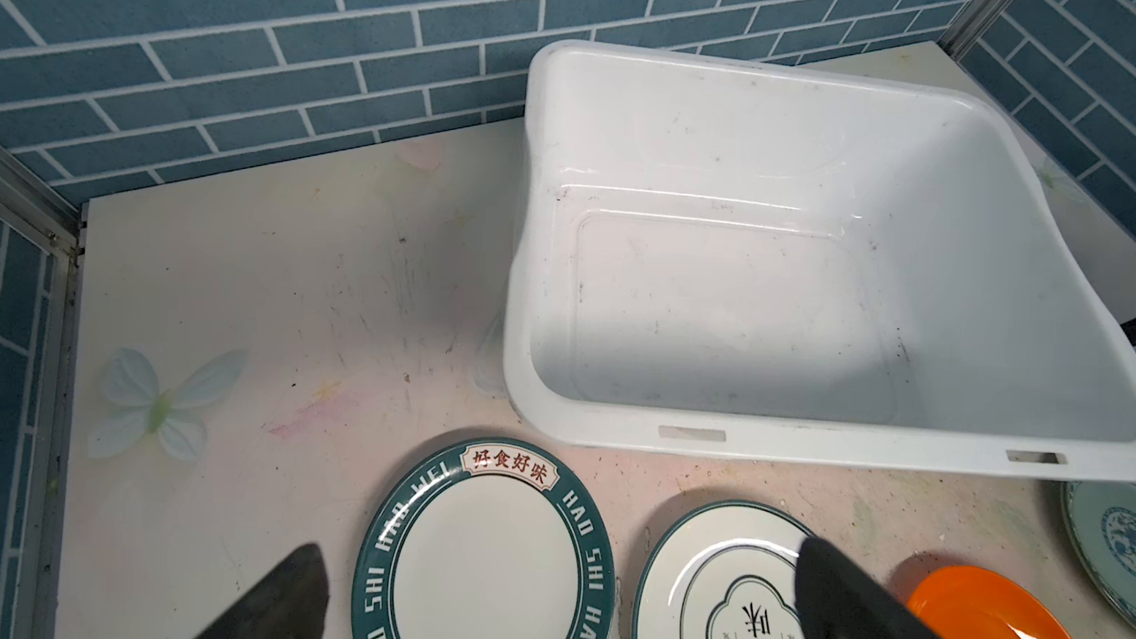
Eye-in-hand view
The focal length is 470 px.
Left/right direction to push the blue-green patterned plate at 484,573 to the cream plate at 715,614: right.
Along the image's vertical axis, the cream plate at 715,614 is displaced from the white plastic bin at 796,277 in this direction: down.
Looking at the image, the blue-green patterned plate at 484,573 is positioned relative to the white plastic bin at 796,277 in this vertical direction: down.
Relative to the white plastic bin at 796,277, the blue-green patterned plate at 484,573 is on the left in the image.
